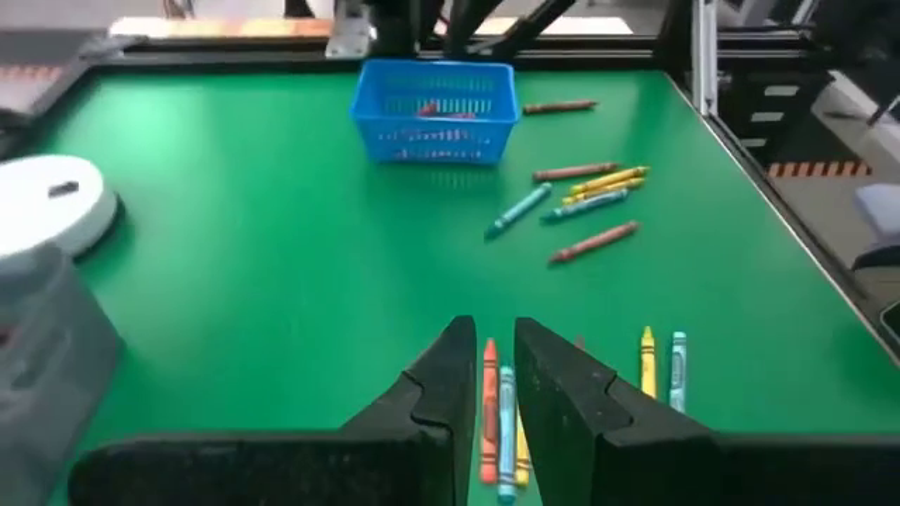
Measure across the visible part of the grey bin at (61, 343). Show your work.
Actual span ≈ 12.0 cm
Edge pixels: (61, 252), (61, 470)
Span in the image = 470 - 252 = 218 px
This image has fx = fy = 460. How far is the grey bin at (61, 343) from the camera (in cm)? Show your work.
Depth = focal length × actual span / span in the image = 460 × 12.0 / 218 = 25.3 cm
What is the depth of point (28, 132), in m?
0.449
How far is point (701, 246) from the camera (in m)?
0.381
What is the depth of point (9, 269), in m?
0.323
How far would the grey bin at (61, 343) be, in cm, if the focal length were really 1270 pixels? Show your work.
Depth = focal length × actual span / span in the image = 1270 × 12.0 / 218 = 69.9 cm
